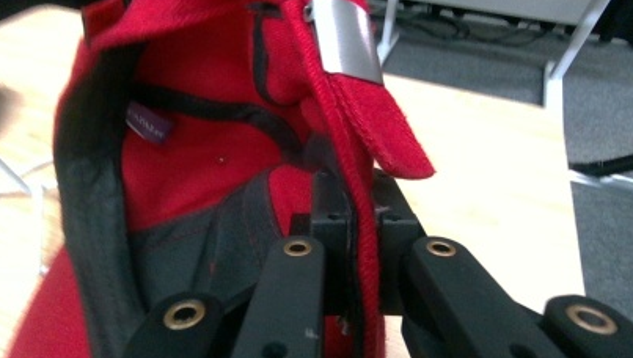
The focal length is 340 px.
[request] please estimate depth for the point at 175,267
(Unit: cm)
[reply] Roughly 18.0 cm from the viewpoint.
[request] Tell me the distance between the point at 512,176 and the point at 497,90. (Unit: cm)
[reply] roughly 133.2 cm
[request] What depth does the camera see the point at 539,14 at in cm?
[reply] Roughly 135.0 cm.
